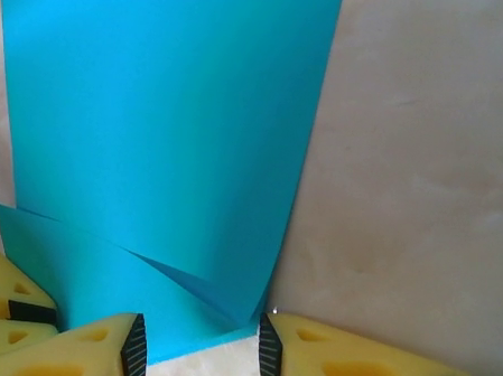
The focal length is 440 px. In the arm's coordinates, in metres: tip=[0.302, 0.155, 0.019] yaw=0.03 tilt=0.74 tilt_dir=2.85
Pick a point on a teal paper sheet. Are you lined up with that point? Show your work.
Teal paper sheet: pixel (169, 18)
Where the gripper would land if lowered vertically: (231, 315)
Gap right in the picture ≈ -0.016 m
Gap up in the picture ≈ 0.066 m
Picture right, in the arm's axes = (cos(yaw), sin(yaw)) = (cos(0.03), sin(0.03)) = (1.000, 0.030)
Picture up, in the arm's axes = (-sin(yaw), cos(yaw)) = (-0.030, 1.000)
Move = gap right * picture right + gap up * picture up = -0.016 * (1.000, 0.030) + 0.066 * (-0.030, 1.000) = (-0.018, 0.066) m
Goal = tip + move = (0.302, 0.155) + (-0.018, 0.066) = (0.284, 0.221) m
Distance to move = sqrt((-0.018)^2 + 0.066^2) = 0.068 m
Lined up (within 0.02 m)? 0.068 >= 0.02, so no
